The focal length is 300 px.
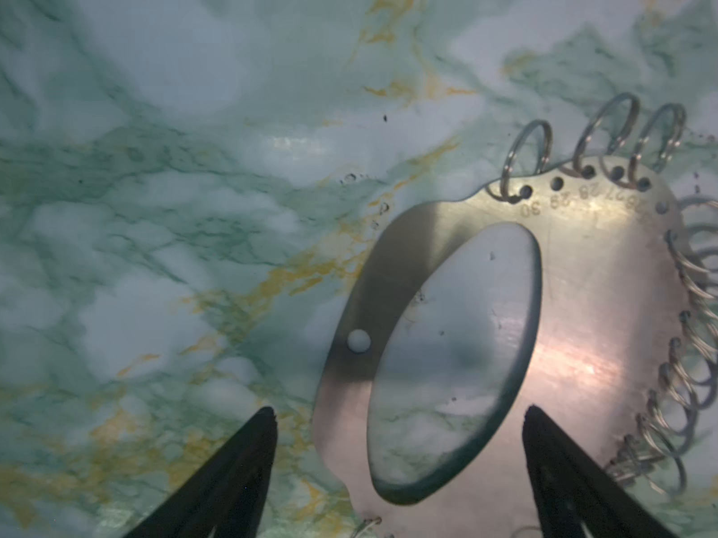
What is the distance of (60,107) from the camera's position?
102 mm

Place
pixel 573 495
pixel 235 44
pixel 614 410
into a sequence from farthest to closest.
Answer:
pixel 614 410
pixel 235 44
pixel 573 495

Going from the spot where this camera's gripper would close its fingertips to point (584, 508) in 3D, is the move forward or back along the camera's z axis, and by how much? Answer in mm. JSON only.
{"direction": "back", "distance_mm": 35}

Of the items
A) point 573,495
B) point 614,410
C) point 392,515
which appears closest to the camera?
point 573,495

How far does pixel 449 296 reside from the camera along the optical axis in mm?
105

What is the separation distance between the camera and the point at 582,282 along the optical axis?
0.097 metres

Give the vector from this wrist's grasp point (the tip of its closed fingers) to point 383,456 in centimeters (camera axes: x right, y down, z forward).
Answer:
(-0.1, 2.7, 3.2)

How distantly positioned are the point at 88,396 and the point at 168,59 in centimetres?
12.1

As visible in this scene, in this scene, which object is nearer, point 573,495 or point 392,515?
point 573,495

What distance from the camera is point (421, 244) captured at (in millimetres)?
100

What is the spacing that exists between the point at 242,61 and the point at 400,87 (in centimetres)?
4.7

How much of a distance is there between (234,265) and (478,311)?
0.288ft

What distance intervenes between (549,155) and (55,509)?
0.778 feet

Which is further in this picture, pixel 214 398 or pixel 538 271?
pixel 214 398

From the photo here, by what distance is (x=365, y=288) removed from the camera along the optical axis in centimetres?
10.8

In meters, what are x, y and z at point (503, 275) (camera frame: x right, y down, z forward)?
(0.051, 0.002, 0.100)

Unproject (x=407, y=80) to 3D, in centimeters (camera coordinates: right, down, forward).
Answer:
(1.5, -5.3, 8.6)

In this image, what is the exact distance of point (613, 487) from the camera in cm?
6.1

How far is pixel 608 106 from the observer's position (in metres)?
0.080

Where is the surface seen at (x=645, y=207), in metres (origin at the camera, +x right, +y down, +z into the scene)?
(0.095, -0.019, 0.087)

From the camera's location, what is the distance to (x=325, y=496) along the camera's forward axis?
13.8 cm

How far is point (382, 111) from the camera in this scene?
0.294 feet

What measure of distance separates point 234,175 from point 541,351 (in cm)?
12.3

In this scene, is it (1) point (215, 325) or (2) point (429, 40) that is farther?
(1) point (215, 325)

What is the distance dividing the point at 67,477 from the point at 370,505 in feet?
0.414

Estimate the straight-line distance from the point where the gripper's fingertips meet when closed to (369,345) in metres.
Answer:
0.027

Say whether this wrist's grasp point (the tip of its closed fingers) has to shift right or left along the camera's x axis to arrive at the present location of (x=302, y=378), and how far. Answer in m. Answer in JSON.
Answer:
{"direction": "left", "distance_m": 0.032}
